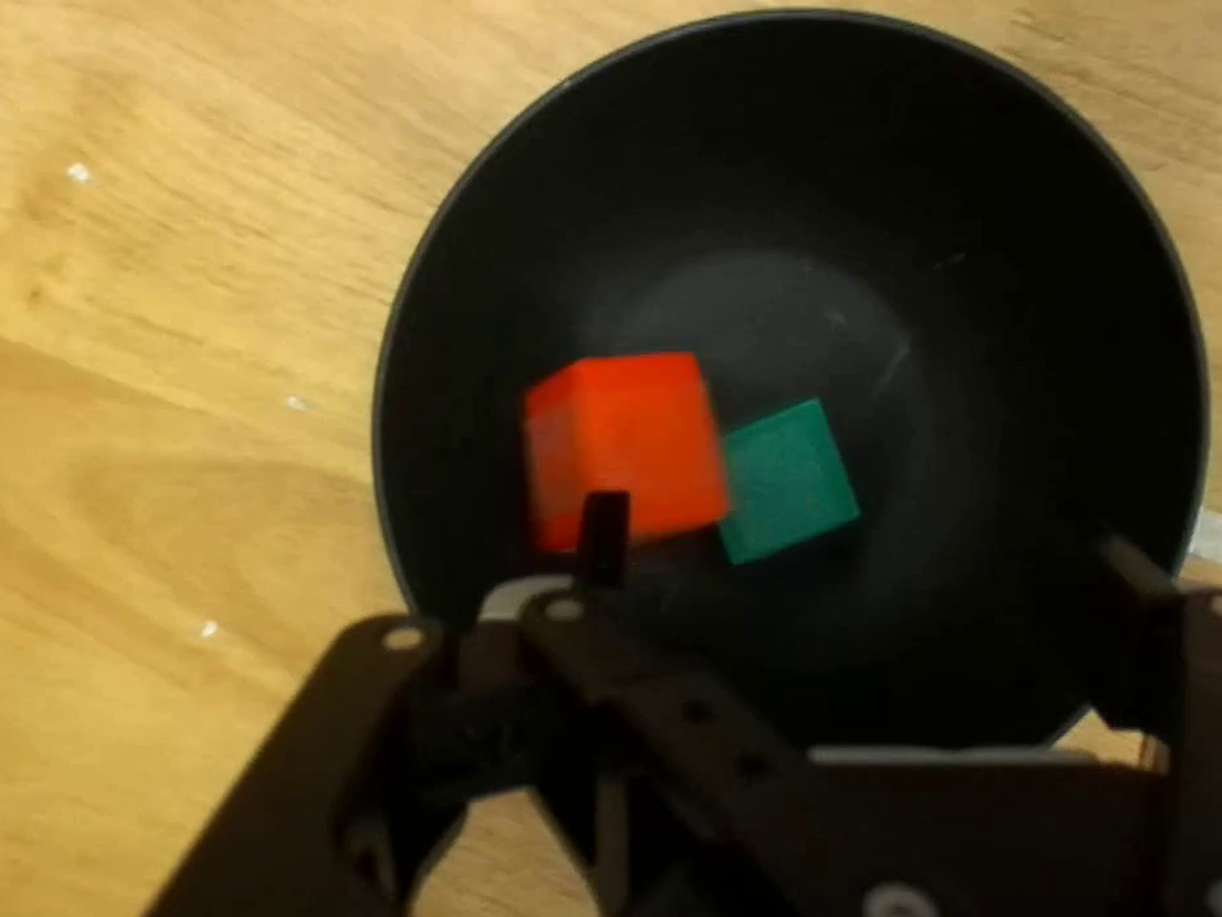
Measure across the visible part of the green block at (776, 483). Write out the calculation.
Real size ≈ 3.3 cm
Endpoints: (753, 421), (798, 543)
Size in the image = √((798 - 753)² + (543 - 421)²) = 130 px
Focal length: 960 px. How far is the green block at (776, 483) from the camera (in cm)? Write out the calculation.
Distance from the camera = focal length · real size / size in the image = 960 · 3.3 / 130 = 24.4 cm
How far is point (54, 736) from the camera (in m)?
0.28
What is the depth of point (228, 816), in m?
0.09
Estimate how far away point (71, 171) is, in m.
0.26
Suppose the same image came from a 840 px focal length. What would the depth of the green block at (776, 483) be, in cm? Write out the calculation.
Distance from the camera = focal length · real size / size in the image = 840 · 3.3 / 130 = 21.3 cm
